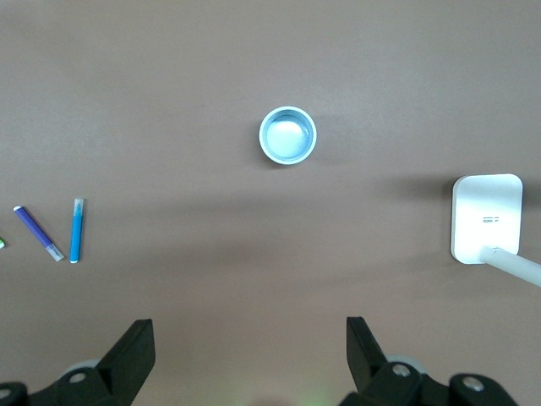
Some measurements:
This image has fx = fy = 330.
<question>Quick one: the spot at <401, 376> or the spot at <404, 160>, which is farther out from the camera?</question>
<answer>Between the spot at <404, 160> and the spot at <401, 376>, the greater distance from the camera belongs to the spot at <404, 160>.</answer>
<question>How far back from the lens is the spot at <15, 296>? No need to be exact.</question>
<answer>The range from the camera to the spot at <15, 296> is 27 inches.</answer>
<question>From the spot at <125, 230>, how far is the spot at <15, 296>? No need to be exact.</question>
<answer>The actual distance between the spot at <125, 230> and the spot at <15, 296> is close to 11 inches.</answer>
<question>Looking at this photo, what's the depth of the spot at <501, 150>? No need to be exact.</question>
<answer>Measured from the camera, the spot at <501, 150> is 24 inches away.</answer>
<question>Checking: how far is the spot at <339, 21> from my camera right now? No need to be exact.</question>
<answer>The camera's distance to the spot at <339, 21> comes out to 23 inches.</answer>
